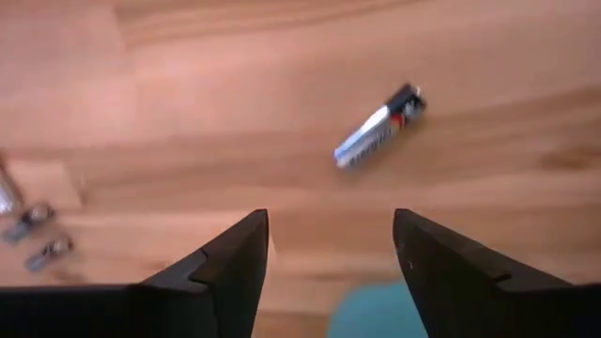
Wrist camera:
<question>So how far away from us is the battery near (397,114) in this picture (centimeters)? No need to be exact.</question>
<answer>14 centimeters</answer>
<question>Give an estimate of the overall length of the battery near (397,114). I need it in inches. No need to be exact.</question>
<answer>2 inches</answer>
